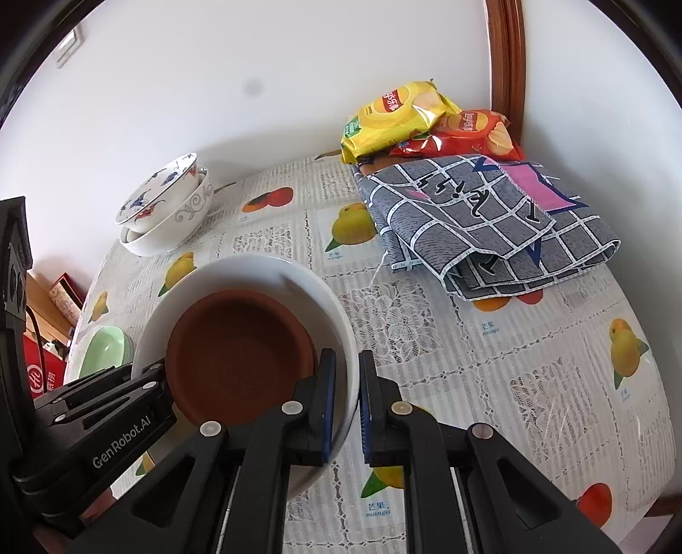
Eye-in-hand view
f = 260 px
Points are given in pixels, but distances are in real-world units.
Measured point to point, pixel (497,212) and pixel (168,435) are 33.2 centimeters apart.
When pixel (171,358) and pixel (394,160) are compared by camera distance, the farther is pixel (394,160).
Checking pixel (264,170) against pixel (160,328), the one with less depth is pixel (160,328).
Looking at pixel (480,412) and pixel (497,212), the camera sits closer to pixel (480,412).
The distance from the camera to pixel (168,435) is 9.5 centimeters.
